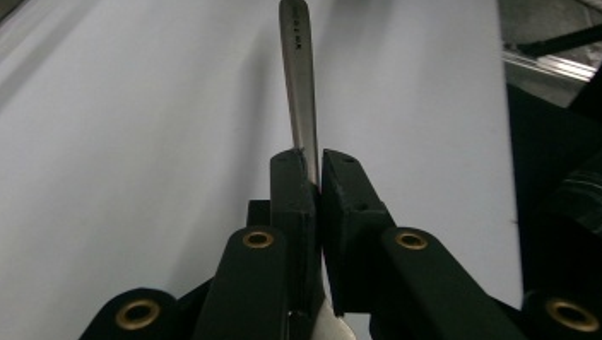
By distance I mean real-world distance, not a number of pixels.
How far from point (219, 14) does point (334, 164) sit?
5.87 inches

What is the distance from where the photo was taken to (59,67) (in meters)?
0.168

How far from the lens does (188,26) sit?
0.194 meters

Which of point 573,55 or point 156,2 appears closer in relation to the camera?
point 156,2

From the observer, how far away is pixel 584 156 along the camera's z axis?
29.5cm

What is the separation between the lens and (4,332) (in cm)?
11.6

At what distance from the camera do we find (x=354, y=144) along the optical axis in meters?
0.175

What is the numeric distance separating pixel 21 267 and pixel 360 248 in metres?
0.123

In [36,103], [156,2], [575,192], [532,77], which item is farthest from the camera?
[532,77]

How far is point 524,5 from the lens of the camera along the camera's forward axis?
1279 mm

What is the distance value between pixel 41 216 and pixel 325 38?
161 mm

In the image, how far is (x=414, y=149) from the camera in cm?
17.9

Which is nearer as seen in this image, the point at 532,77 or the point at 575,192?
the point at 575,192

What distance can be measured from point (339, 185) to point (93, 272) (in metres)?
0.101

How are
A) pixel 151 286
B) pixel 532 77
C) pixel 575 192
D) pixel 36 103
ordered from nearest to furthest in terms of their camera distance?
1. pixel 151 286
2. pixel 36 103
3. pixel 575 192
4. pixel 532 77

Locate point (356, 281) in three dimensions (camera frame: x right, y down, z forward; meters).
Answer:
(0.011, 0.022, 0.075)

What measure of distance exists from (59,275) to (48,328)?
1.7cm

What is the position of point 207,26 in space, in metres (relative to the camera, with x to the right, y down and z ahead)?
(-0.051, -0.078, 0.196)

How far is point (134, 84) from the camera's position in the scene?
0.559ft

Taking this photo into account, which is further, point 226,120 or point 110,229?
point 226,120

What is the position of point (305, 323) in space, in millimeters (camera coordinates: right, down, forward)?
(1, 33, 82)

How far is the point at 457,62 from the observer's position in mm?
213

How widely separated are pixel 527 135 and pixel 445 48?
0.137 metres
